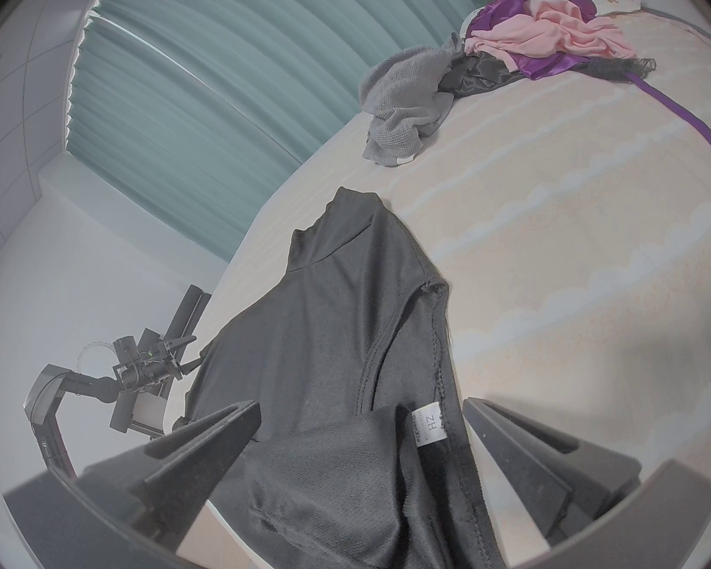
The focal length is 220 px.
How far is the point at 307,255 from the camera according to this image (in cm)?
32.7

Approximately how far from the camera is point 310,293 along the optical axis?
0.259 metres

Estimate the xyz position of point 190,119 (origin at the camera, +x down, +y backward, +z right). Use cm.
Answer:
(-127.0, -122.7, -125.4)

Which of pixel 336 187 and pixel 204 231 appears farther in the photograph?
pixel 204 231

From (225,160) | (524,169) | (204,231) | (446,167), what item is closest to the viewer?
(524,169)

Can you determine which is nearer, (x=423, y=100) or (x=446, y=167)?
(x=446, y=167)

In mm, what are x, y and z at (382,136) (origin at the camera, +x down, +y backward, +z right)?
(-197, -265, 36)

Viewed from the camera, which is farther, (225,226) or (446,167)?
(225,226)

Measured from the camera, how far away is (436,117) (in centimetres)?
28.8

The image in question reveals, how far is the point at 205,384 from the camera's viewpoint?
392 mm

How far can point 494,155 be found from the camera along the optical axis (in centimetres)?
17.3

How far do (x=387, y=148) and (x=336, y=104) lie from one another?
4.090 ft

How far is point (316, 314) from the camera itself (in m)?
0.228

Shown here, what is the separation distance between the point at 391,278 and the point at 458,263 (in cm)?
5.5

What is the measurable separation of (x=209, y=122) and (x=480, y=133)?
75.79 inches

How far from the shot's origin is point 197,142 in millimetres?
1390

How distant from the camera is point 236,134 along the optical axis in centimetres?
135.2

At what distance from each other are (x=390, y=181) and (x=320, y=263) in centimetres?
14.3

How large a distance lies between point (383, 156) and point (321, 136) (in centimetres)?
130.8

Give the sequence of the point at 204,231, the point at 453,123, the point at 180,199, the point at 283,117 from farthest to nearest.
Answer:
the point at 204,231
the point at 180,199
the point at 283,117
the point at 453,123

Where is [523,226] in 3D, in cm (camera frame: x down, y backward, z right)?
(-3.9, -12.3, 11.0)

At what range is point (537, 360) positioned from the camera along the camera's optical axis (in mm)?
85

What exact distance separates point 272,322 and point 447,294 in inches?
9.36
